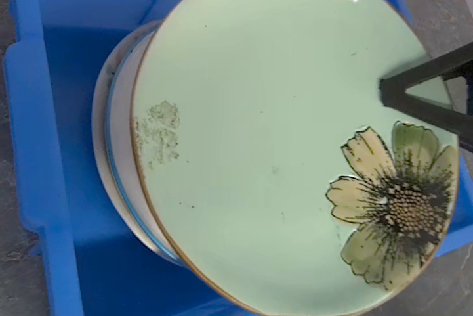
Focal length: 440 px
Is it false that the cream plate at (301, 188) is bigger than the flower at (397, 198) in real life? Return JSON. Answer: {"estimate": "no"}
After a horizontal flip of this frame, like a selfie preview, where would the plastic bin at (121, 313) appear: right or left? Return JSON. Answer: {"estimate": "right"}
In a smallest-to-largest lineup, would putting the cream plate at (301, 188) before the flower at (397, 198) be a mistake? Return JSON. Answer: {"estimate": "yes"}
